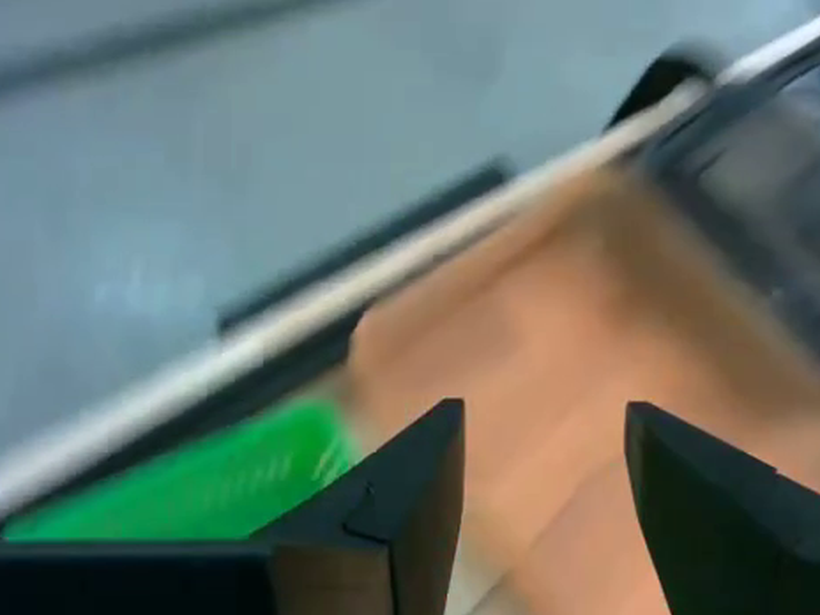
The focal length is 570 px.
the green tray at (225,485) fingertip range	20 centimeters
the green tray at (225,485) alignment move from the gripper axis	13 centimeters to the left, 10 centimeters down
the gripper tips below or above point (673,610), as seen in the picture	above
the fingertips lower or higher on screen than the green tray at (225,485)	higher
